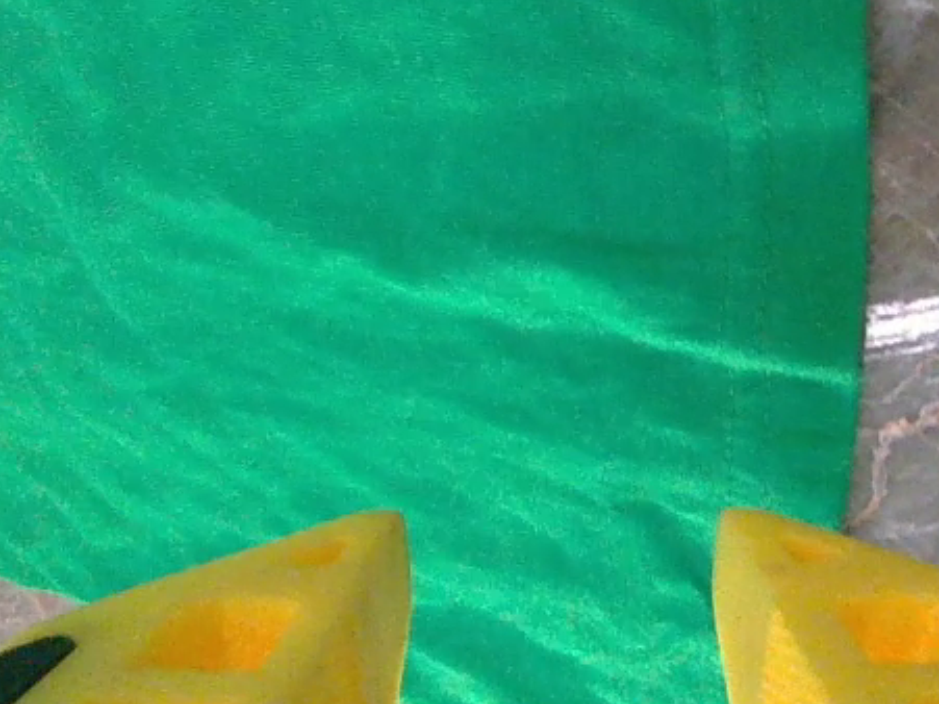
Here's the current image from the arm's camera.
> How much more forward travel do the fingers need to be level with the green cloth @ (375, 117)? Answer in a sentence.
Only counting the approach direction, the green cloth is forward of the fingertip plane by 2.7 in.
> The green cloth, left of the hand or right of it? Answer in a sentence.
Compared with the jaws, the green cloth is off to the left.
